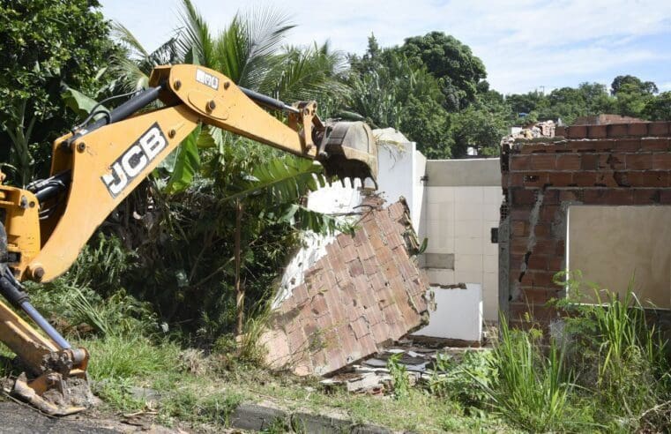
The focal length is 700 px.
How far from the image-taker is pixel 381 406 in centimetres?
550

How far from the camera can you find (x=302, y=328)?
7961 millimetres

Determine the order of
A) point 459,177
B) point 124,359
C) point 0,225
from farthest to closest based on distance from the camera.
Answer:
point 459,177, point 124,359, point 0,225

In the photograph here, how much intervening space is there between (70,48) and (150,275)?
10.6ft

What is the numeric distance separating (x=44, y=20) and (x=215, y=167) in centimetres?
283

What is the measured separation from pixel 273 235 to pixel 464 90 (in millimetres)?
31380

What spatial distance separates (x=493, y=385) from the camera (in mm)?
5488

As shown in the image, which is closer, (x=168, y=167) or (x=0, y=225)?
(x=0, y=225)

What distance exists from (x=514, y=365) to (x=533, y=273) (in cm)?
145

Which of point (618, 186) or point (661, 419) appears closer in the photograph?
point (661, 419)

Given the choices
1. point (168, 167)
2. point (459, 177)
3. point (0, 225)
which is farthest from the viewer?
point (459, 177)

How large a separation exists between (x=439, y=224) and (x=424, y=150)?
11276 millimetres

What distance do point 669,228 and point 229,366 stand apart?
694cm

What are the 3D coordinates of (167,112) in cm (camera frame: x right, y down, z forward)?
(-122, -76, 509)

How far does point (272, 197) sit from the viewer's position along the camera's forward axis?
8.05m

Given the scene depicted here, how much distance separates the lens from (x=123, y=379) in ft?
18.7

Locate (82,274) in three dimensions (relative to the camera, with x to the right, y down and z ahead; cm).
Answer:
(-286, 65, 790)

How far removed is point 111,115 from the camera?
15.8 feet

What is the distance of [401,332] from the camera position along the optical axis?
8781mm

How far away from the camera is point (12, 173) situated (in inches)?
356

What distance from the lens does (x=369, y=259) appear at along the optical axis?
358 inches

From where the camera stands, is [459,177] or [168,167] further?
[459,177]

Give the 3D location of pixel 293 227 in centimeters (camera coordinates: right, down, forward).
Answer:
(-51, 12, 845)
